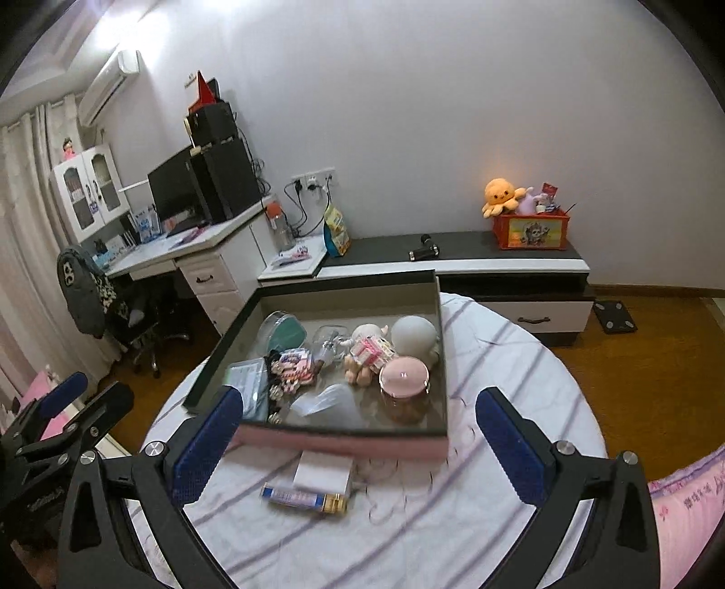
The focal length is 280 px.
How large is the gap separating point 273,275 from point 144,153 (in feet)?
4.83

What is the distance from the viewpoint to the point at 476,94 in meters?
0.83

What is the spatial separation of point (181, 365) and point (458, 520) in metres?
1.85

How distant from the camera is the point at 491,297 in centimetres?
99.9

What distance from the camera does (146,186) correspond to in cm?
150.2

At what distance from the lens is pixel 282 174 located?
1279 mm

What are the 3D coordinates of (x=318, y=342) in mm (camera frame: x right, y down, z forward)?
(-53, 44, 374)

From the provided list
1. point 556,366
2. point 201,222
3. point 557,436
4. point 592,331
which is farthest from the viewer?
point 201,222

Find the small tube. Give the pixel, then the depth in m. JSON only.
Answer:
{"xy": [305, 497], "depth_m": 0.198}

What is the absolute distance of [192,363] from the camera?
5.038ft

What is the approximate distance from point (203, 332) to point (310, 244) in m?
1.09

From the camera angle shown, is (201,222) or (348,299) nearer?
(348,299)

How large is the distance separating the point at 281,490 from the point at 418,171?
1258 millimetres

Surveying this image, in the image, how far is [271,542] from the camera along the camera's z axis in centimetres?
17.5

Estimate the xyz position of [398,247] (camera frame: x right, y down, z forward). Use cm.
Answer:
(18.7, -28.4, 123.4)

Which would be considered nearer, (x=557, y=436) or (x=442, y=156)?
(x=557, y=436)

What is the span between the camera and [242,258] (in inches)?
45.37

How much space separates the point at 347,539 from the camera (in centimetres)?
17.4
